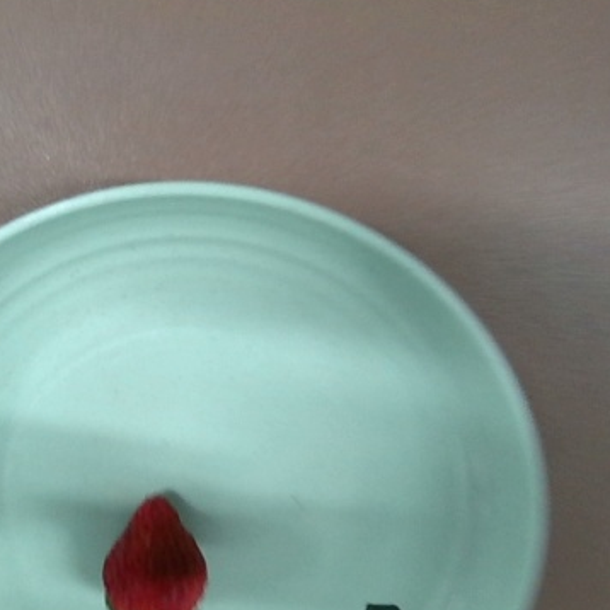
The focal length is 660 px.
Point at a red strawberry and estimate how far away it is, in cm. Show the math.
Pixel: (155, 566)
Edges: (106, 562), (205, 562)
Apparent size = 205 − 106 = 99 px
Actual size ≈ 2.9 cm
Distance = focal length × actual size ÷ apparent size = 660 × 2.9 ÷ 99 = 19.3 cm
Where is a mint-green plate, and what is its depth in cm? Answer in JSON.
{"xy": [227, 348], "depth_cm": 19.2}
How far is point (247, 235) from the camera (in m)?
0.176
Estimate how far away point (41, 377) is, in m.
0.195
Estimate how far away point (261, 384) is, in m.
0.195
